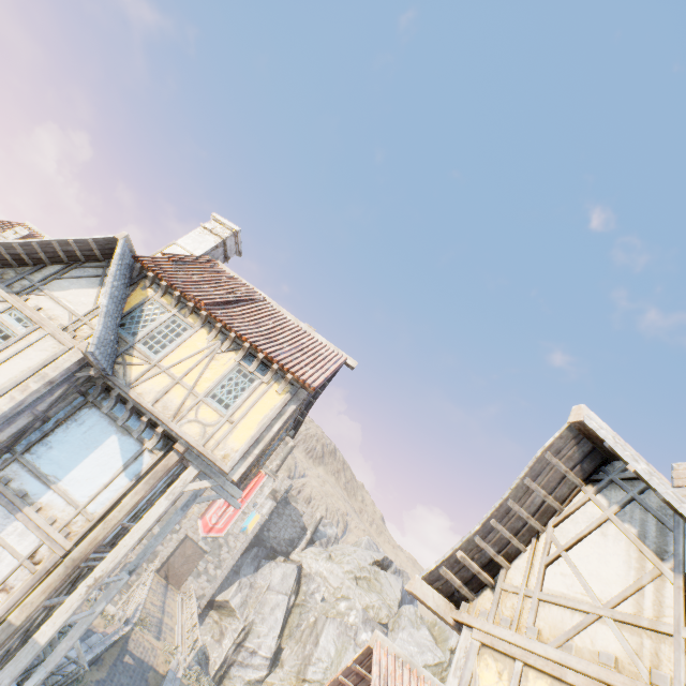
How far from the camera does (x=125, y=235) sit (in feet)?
32.0

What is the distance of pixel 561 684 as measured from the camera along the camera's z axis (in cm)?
382

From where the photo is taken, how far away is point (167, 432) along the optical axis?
8.96 metres

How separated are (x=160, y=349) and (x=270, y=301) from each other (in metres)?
5.03

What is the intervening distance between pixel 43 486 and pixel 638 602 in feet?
35.5

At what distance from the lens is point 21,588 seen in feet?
22.5

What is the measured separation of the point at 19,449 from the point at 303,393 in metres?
6.78

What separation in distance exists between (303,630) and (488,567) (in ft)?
130

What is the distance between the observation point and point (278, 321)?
12.7 m

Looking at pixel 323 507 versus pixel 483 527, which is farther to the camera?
pixel 323 507

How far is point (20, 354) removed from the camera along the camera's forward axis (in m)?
8.05

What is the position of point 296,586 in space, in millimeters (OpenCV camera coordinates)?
(-5208, 27238, 38312)

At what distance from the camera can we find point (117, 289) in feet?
30.6

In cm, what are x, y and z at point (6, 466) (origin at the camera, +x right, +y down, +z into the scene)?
(-763, 281, 779)

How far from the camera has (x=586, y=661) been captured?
12.1ft

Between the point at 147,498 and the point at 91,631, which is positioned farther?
the point at 91,631

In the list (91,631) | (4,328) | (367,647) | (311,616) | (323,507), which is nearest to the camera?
(367,647)

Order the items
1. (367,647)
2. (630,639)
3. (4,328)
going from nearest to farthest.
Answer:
(630,639), (367,647), (4,328)

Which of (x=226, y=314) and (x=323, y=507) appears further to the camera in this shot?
(x=323, y=507)

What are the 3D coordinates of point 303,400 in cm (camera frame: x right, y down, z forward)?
(-116, 171, 1021)

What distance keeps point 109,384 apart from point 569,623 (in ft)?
33.2

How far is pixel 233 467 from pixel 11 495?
467cm

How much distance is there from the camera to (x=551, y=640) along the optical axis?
13.6ft
